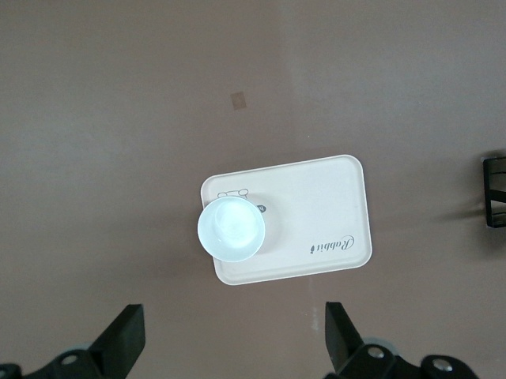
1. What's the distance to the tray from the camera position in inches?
23.0 in
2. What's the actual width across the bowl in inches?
4.8 in
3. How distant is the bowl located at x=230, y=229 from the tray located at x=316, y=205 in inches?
6.7 in
